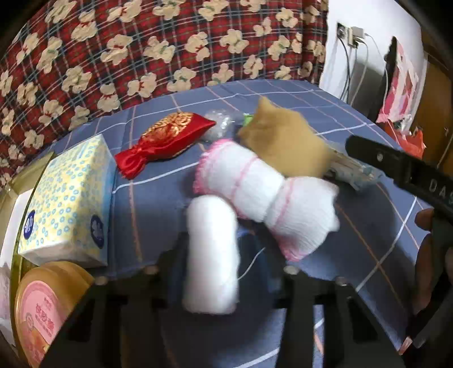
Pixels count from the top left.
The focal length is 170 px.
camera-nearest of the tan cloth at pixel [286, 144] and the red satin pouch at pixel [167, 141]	The tan cloth
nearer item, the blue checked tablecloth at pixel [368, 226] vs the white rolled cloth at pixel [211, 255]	The white rolled cloth
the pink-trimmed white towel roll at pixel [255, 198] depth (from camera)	10 cm
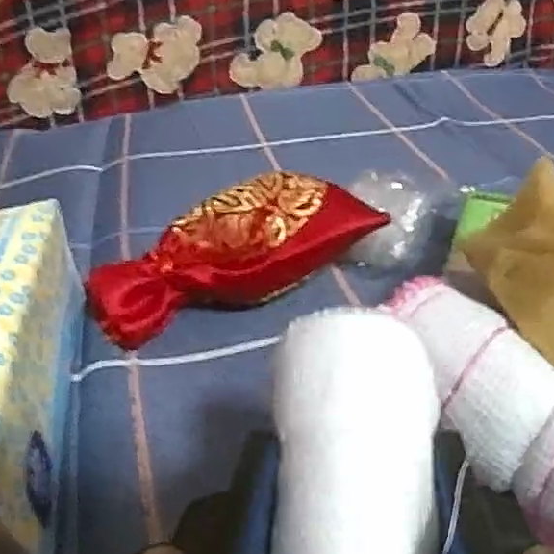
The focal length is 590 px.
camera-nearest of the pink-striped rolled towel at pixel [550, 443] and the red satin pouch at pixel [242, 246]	The pink-striped rolled towel
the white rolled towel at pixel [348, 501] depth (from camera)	10 cm
